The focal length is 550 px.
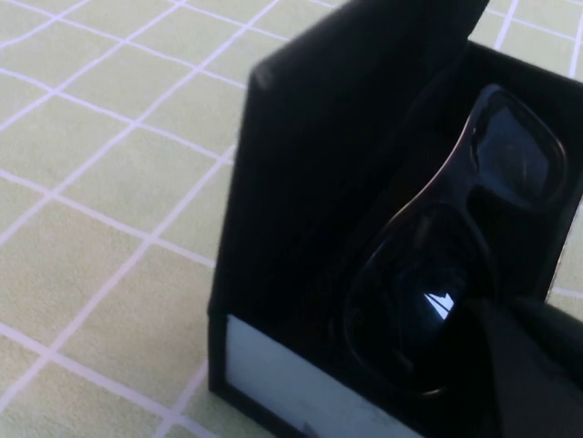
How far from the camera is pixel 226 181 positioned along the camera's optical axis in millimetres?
207

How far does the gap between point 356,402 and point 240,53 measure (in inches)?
7.76

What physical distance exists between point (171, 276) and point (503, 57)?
15.2 centimetres

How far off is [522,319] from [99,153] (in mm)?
164

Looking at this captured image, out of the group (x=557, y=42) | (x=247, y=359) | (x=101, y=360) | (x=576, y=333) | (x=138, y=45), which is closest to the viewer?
(x=576, y=333)

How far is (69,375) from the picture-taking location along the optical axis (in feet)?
0.491

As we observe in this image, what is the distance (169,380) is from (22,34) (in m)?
0.191

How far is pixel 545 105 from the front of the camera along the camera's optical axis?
0.217m

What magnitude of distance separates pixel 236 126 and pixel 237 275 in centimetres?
11.8

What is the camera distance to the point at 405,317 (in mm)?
142

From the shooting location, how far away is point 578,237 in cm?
20.8

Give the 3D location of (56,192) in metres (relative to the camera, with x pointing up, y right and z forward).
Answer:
(0.014, -0.080, 0.193)

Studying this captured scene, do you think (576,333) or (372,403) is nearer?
(576,333)

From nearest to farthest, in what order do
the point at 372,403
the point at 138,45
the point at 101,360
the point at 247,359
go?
the point at 372,403 → the point at 247,359 → the point at 101,360 → the point at 138,45

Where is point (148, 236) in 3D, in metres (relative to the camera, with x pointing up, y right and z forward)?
(-0.002, -0.046, 0.184)

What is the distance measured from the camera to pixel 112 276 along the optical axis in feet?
0.565

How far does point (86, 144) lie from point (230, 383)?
117mm

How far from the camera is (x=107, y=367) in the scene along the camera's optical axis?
0.500ft

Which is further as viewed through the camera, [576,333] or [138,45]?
[138,45]

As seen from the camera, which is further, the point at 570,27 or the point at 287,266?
the point at 570,27

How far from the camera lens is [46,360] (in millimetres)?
152

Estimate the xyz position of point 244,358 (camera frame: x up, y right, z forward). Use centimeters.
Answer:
(-3.1, -1.1, 13.3)

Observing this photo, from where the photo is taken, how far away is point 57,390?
14.7 cm
